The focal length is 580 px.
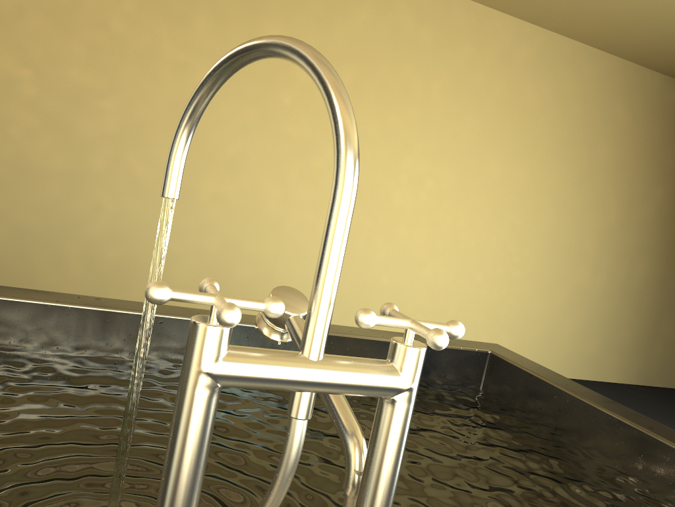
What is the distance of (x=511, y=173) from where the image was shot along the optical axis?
176 inches

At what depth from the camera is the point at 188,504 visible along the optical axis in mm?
419

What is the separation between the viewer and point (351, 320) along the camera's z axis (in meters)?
4.16

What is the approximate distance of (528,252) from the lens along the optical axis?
4.64 m

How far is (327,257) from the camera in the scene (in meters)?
0.44

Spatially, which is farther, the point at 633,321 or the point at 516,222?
the point at 633,321

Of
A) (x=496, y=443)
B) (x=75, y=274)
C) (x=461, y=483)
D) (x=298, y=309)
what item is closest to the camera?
(x=298, y=309)

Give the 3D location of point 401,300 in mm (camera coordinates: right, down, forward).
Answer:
(471, 406, 4287)

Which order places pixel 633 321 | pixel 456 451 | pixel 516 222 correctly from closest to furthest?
1. pixel 456 451
2. pixel 516 222
3. pixel 633 321

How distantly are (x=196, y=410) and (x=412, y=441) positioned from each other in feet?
2.81

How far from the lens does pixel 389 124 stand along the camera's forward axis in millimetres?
4056

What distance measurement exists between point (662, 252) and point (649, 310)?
528mm

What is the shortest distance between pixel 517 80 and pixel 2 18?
3.38 meters

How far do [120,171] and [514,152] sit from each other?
9.30ft

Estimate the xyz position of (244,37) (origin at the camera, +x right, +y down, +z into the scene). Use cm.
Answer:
(-58, -128, 362)

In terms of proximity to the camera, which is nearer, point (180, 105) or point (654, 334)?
point (180, 105)

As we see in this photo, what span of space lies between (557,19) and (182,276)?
124 inches

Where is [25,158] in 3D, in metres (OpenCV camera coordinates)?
(-1.75, -0.48, 3.29)

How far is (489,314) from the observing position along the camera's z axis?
4.59 metres

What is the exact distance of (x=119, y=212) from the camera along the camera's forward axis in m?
3.51

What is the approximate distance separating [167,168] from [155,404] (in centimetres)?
65

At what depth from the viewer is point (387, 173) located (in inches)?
162

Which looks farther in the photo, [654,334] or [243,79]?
[654,334]
